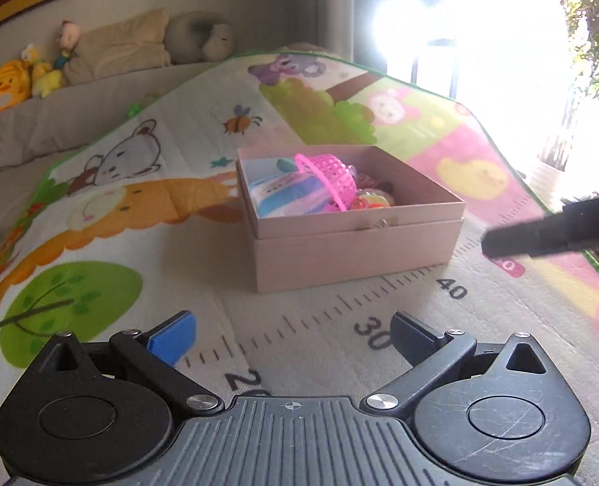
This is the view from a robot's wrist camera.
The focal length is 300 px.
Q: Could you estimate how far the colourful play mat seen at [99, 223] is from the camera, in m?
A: The depth is 0.330m.
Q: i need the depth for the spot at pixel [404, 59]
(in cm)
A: 292.8cm.
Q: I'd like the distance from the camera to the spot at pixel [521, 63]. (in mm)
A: About 1455mm.
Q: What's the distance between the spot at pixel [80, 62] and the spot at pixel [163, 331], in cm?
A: Close to 135.4cm.
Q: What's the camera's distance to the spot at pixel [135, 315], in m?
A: About 0.216m.
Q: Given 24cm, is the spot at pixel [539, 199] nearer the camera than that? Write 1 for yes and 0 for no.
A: 0
